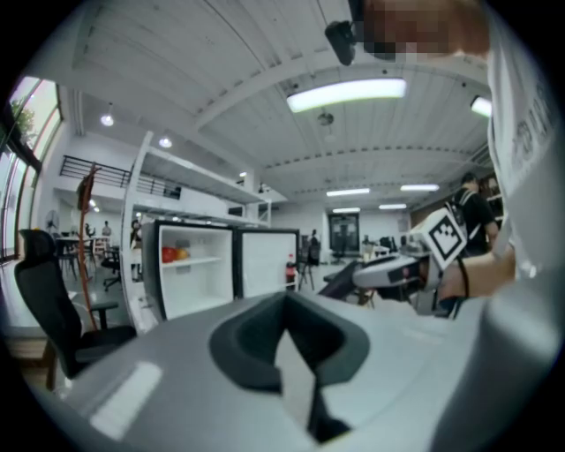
Question: Do you think the surface at <223, 211> or the surface at <249, 138> is closer to the camera?
Answer: the surface at <249, 138>

Question: From where this photo was taken, how far away is the surface at <380, 239> in metres?
Answer: 4.92 metres

Question: Looking from the camera, how much further away is the surface at <366, 198> than the surface at <346, 285> in metres?
Answer: 4.70 metres

Question: What's the depth of the surface at <343, 218> in this frame in metres?
Answer: 5.41 metres

Question: what depth is the surface at <396, 225> at
(Unit: metres)
Answer: 5.00 metres

